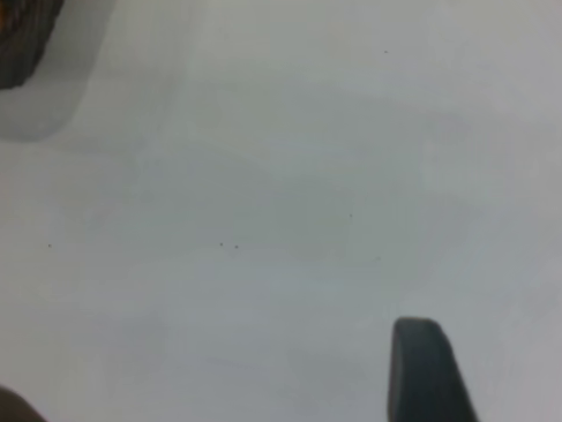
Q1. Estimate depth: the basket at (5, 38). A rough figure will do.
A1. Roughly 39 centimeters.

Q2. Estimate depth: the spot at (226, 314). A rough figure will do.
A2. Roughly 43 centimeters.

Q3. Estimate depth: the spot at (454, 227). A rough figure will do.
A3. Roughly 47 centimeters.

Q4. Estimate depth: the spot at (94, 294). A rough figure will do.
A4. Roughly 43 centimeters.

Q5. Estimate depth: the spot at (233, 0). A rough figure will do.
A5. Roughly 53 centimeters.

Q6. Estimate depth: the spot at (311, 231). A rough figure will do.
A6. Roughly 46 centimeters.

